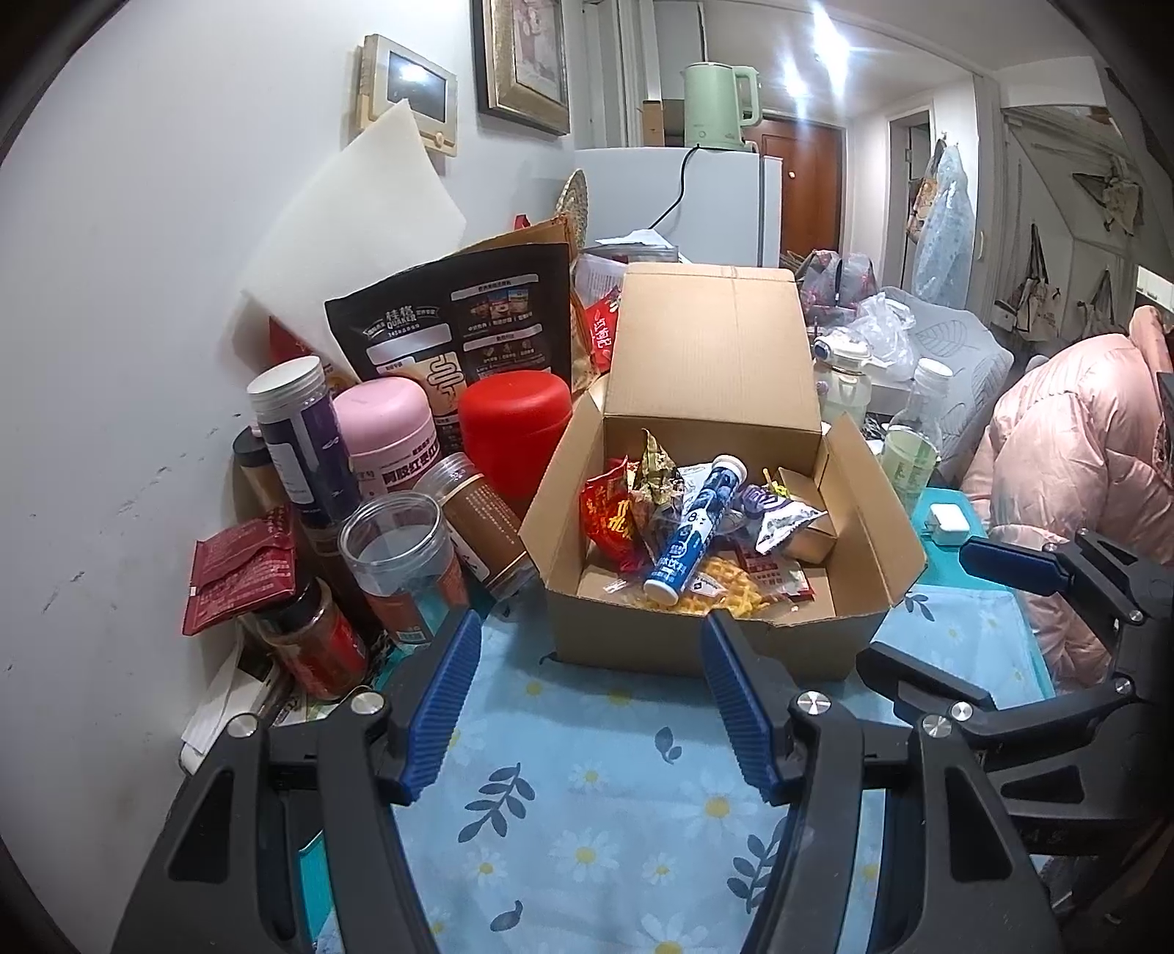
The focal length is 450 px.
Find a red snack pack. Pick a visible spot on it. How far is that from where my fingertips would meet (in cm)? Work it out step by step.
Where the fingertips would meet: pixel (583, 614), depth ≈ 13.1 cm
Red snack pack: pixel (605, 508), depth ≈ 40.9 cm
Ahead = object depth - fingertip depth = 40.9 - 13.1 = 27.8 cm
Right of the fingertips ≈ 2.0 cm
Down from the fingertips ≈ -2.5 cm
Distance = sqrt(ahead^2 + right^2 + down^2) = sqrt(27.8^2 + 2.0^2 + (-2.5)^2) = 28.0 cm
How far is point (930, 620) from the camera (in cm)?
31.6
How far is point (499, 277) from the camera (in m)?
0.387
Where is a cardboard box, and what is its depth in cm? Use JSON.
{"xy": [711, 359], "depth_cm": 46.5}
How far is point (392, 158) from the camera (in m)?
0.395
